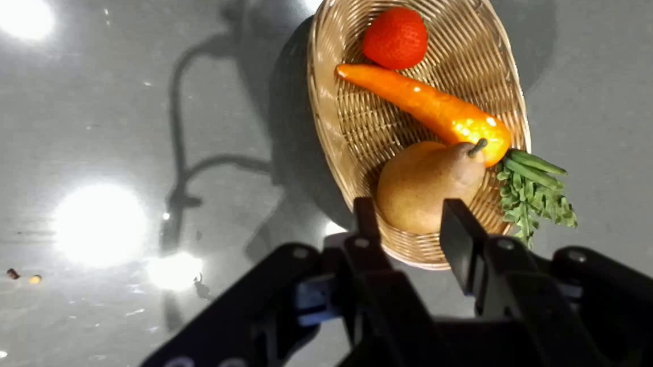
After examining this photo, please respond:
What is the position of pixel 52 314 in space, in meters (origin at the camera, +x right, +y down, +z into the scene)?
(-0.183, 0.088, 0.284)

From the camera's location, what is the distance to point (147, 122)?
29.2 cm

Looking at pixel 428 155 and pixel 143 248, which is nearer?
pixel 428 155

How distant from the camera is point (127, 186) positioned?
0.291 meters

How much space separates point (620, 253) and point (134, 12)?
1.641 ft

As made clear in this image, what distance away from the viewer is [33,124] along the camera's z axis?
0.273 metres

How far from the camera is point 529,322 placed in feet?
0.283

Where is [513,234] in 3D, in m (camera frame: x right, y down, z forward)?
(0.143, 0.039, 0.315)

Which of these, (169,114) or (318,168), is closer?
(169,114)

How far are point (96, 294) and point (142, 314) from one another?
0.108 ft

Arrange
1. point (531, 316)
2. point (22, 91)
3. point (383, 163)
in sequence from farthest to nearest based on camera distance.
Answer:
point (383, 163)
point (22, 91)
point (531, 316)

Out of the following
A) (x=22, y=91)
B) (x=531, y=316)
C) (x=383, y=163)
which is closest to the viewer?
(x=531, y=316)

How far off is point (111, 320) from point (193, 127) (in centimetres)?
14.6

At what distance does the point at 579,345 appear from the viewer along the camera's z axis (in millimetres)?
77

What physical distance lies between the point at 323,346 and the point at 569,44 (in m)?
0.355

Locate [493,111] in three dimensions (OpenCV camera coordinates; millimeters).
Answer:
(132, -57, 326)

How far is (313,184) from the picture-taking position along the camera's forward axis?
328 mm

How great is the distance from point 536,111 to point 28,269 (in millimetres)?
423

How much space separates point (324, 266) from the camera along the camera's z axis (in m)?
0.122

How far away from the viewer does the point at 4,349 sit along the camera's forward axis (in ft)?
0.910

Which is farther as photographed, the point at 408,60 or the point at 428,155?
the point at 408,60

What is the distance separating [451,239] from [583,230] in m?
0.332

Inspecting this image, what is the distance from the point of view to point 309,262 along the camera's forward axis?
0.115m
